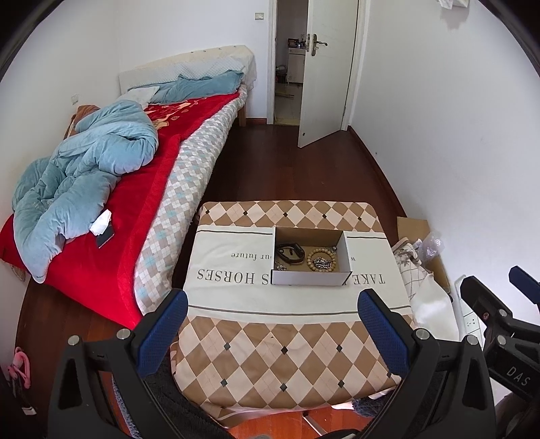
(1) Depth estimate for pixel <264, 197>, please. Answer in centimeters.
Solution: 134.0 cm
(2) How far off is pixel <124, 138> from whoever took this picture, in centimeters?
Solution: 61.9 cm
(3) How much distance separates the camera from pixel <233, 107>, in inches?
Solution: 50.5 in
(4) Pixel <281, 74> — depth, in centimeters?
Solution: 376.7 cm
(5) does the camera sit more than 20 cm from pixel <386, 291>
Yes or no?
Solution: yes
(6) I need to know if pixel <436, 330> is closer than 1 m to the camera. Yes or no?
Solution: yes
